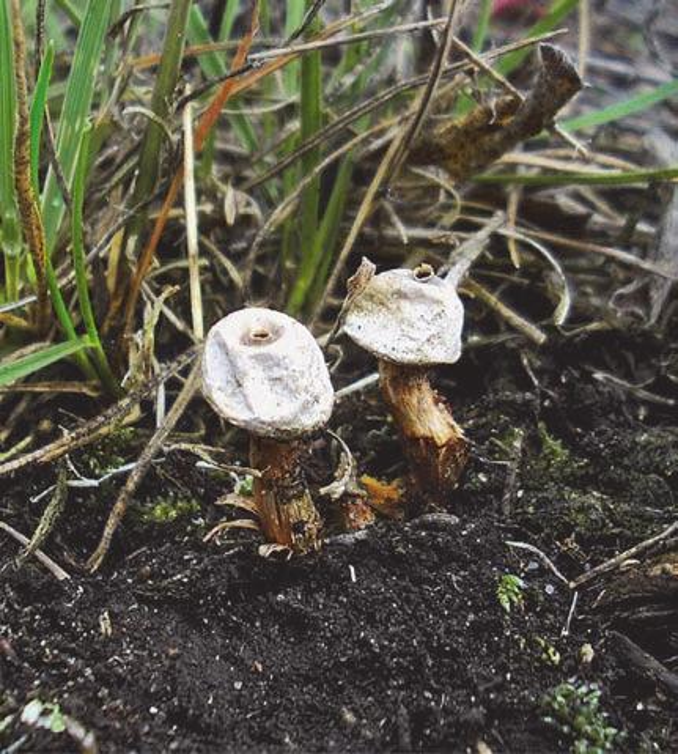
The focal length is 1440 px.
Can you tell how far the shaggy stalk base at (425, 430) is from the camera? 13.6 centimetres
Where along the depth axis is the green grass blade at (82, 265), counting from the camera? 13.6 centimetres
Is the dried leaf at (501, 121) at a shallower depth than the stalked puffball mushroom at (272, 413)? no
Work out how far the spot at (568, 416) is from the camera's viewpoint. 15.3 centimetres
